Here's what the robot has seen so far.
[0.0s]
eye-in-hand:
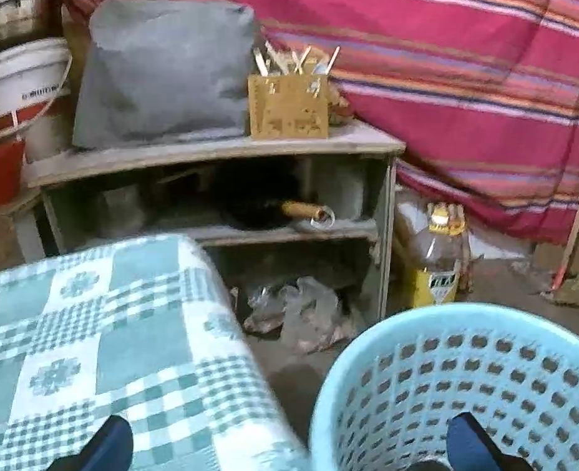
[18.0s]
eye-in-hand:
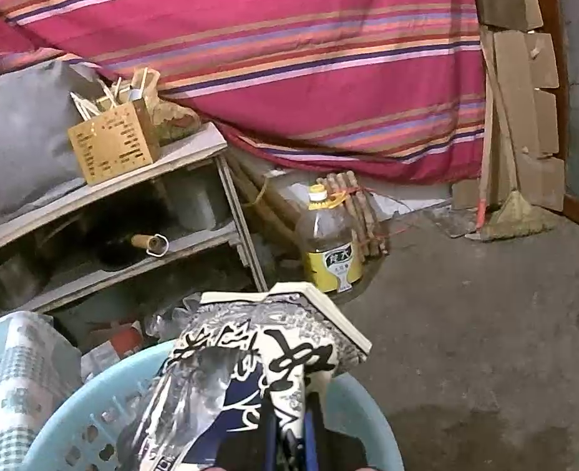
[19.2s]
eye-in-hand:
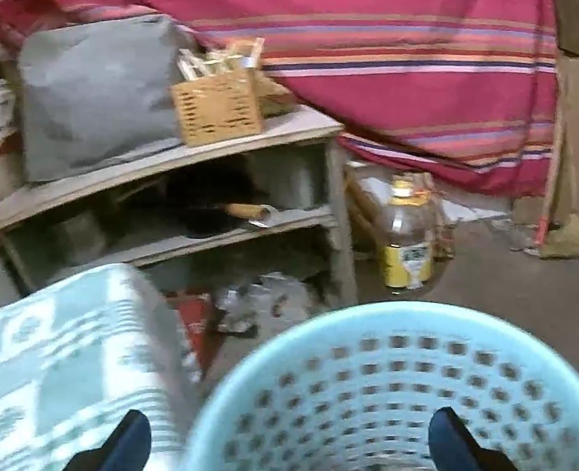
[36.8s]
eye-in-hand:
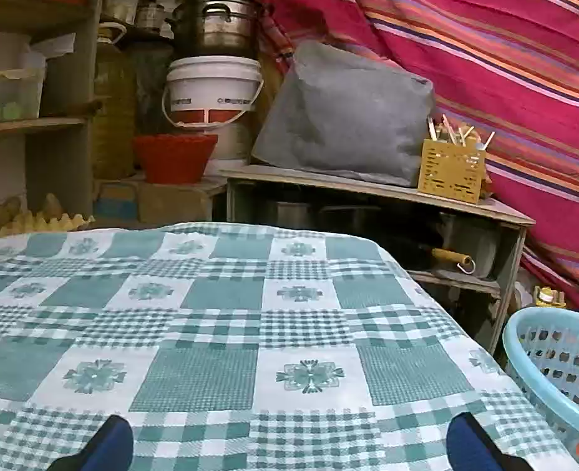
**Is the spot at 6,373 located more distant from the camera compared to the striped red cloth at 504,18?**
nope

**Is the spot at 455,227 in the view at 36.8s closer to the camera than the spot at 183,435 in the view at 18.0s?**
nope

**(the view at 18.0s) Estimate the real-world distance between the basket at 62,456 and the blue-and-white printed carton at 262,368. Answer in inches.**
8.2 in

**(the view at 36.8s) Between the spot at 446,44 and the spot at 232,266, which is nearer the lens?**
the spot at 232,266

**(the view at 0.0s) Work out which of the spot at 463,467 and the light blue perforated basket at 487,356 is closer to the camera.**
the spot at 463,467

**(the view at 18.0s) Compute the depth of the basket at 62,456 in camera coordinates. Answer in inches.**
8.1 in

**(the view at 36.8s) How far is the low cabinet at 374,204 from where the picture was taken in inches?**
41.4 in

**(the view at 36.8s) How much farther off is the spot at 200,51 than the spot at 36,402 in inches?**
32.8 in

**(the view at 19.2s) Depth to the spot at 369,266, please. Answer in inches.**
46.0 in

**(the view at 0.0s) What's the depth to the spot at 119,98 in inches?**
30.4 in

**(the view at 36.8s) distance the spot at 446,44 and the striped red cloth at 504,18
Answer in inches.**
10.1 in

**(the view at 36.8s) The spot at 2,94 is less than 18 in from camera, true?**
nope

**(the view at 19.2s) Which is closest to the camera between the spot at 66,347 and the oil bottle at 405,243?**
the spot at 66,347

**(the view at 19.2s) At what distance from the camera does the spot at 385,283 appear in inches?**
41.6 in

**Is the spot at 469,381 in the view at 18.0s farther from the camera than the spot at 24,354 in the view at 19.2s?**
yep

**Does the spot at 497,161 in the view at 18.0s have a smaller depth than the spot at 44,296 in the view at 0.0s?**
nope

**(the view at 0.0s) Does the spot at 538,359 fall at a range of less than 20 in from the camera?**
yep

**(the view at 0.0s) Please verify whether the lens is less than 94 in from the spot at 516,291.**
yep

